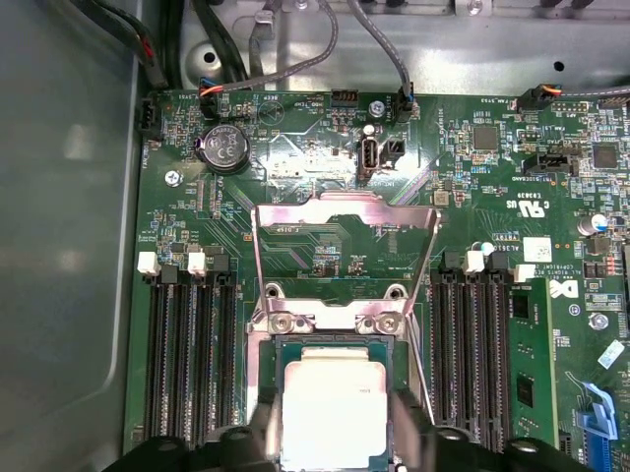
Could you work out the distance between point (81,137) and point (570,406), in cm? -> About 23.0 cm
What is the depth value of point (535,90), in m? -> About 0.176 m
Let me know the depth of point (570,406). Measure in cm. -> About 17.2 cm
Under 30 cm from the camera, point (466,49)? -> Yes
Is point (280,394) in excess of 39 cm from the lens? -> No
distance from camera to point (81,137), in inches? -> About 5.5 in
